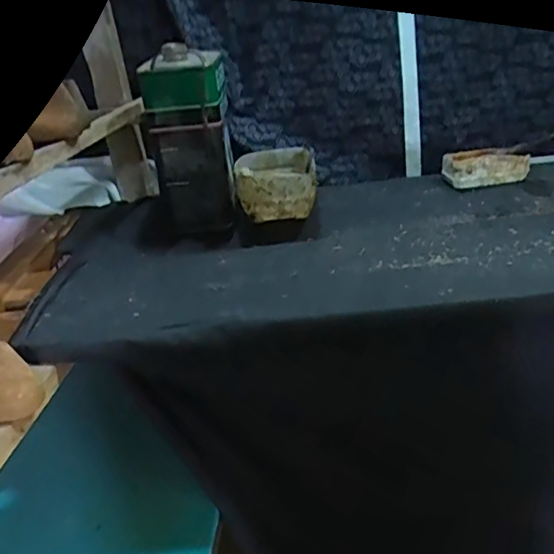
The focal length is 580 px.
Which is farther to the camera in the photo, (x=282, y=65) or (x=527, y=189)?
(x=282, y=65)

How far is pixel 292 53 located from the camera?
108.3cm

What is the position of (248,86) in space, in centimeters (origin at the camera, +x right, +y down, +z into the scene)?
(-5.5, -36.6, 110.6)

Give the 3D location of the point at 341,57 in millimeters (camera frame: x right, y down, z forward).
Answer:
(119, -406, 1069)

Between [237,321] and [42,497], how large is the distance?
39.7 centimetres

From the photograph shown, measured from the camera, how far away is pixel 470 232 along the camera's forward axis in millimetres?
767

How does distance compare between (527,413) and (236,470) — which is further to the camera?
(236,470)

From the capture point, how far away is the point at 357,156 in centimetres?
114.3

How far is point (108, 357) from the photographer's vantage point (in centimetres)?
61.2

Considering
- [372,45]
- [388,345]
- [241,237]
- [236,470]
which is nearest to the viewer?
[388,345]

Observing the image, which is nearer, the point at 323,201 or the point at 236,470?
the point at 236,470

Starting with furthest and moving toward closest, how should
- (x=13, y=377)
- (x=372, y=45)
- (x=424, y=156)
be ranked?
1. (x=424, y=156)
2. (x=372, y=45)
3. (x=13, y=377)

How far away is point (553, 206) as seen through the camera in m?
0.85

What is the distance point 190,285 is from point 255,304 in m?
0.11

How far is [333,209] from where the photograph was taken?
2.939 feet

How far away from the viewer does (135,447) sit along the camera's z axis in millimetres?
720

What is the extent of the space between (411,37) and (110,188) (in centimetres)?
64.0

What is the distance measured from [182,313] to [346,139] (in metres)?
0.63

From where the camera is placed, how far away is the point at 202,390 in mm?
676

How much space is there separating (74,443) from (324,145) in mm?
705

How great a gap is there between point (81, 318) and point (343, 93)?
0.69 metres

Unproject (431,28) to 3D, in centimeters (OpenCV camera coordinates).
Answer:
(28.3, -45.4, 105.4)

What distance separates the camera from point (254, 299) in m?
0.64
